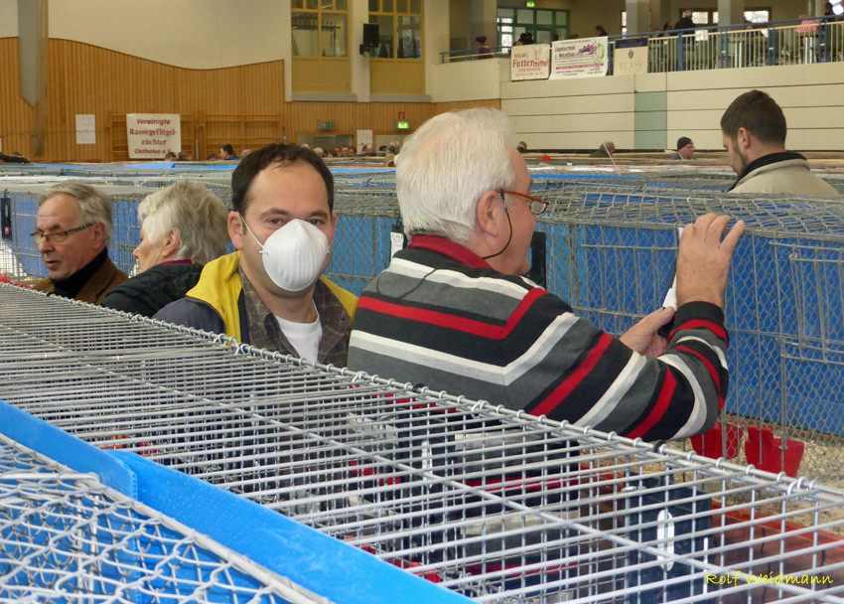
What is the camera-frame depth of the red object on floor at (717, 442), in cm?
376.2
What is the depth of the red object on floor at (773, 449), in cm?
366.8
